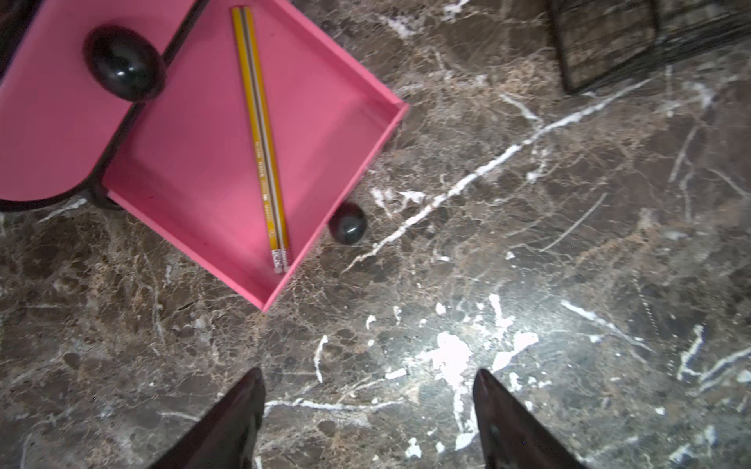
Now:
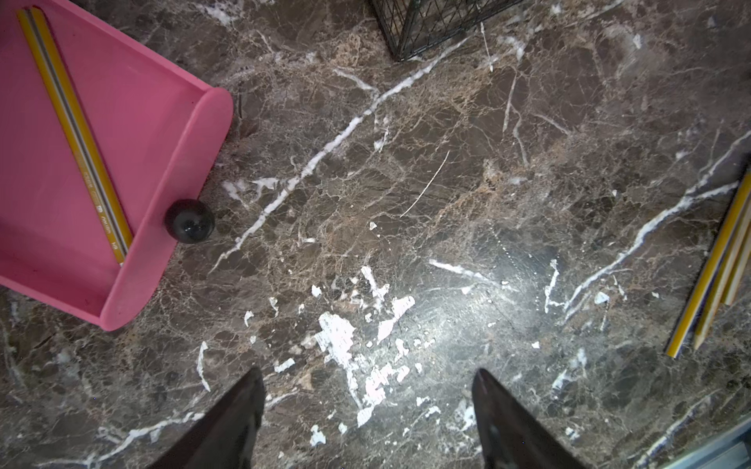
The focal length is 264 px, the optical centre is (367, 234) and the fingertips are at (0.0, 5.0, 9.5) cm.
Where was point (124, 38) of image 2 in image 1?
[327, 41]
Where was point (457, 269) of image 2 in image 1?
[590, 316]
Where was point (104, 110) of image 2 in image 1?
[285, 106]
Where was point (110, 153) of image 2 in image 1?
[281, 148]
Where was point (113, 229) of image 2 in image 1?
[273, 218]
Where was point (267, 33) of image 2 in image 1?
[441, 51]
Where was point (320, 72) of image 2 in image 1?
[487, 95]
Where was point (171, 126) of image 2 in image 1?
[339, 130]
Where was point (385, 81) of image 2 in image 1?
[552, 113]
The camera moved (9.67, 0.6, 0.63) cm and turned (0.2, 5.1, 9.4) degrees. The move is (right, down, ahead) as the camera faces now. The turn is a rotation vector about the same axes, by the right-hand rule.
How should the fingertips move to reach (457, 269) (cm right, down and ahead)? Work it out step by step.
In image 1: (590, 316)
Lens distortion: small
Corrected for the turn = (590, 316) rotated by (-0.2, -5.1, -9.4) degrees = (562, 278)
Disparity in x = 562 - 457 = 105 px
Pixels from centre = 562 - 367 = 195 px
Depth = (focal length * move right - pixels from centre * move ahead) / disparity = (264 * 9.67 - 195 * 0.63) / 105 = (2552.88 - 122.85) / 105 = 2430.03 / 105 = 23.1 cm
Right of the camera ~ 8.0 cm
Down from the camera ~ 2.9 cm
Offset = (right, down, depth) - fingertips = (8.0, 2.9, 23.1) - (0.0, 5.0, 9.5) = (8.0, -2.1, 13.6) cm
Between the fingers? no
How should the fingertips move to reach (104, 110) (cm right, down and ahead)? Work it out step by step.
In image 1: (285, 106)
Lens distortion: small
Corrected for the turn = (285, 106) rotated by (-0.2, -5.1, -9.4) degrees = (238, 120)
Disparity in x = 238 - 104 = 134 px
Pixels from centre = 238 - 367 = -129 px
Depth = (focal length * move right - pixels from centre * move ahead) / disparity = (264 * 9.67 - (-129) * 0.63) / 134 = (2552.88 - (-81.27)) / 134 = 2634.15 / 134 = 19.7 cm
Right of the camera ~ -19.7 cm
Down from the camera ~ -8.7 cm
Offset = (right, down, depth) - fingertips = (-19.7, -8.7, 19.7) - (0.0, 5.0, 9.5) = (-19.7, -13.7, 10.2) cm
Between the fingers? no
